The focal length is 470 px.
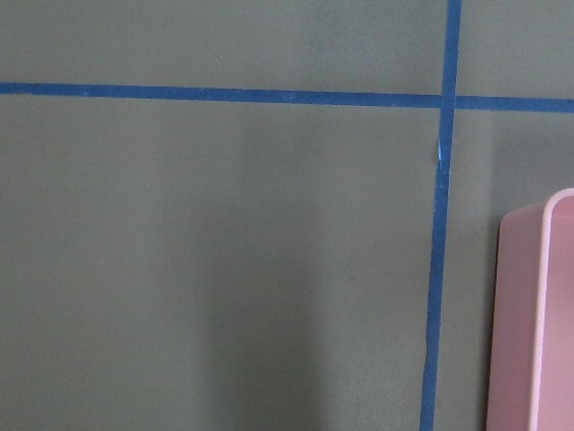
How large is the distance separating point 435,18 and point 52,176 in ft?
1.082

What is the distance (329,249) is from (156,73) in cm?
19.8

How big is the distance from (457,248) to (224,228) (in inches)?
7.12

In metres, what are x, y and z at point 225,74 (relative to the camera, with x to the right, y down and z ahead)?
(-0.049, -0.111, 0.377)

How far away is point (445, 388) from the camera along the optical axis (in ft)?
1.157

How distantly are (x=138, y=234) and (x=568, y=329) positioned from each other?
33.7 centimetres

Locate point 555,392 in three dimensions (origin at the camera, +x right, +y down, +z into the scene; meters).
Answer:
(0.198, 0.131, 0.339)

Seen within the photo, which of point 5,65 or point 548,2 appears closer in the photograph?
point 548,2

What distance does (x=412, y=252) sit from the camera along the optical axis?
357 mm

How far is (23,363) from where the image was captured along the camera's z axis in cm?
39.2

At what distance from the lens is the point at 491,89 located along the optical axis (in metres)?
0.352

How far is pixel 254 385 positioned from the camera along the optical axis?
370 mm

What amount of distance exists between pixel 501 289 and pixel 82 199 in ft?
1.088

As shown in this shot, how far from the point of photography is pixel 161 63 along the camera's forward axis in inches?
15.12

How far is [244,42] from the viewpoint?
1.233 ft

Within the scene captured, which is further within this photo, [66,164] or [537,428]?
[66,164]

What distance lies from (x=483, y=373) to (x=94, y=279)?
0.316m

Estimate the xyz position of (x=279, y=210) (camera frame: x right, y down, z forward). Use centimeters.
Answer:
(-0.6, -0.4, 37.0)

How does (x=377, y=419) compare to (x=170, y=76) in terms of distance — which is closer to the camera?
(x=377, y=419)

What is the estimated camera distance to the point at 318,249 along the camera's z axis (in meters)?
0.366

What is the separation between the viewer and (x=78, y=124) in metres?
0.392
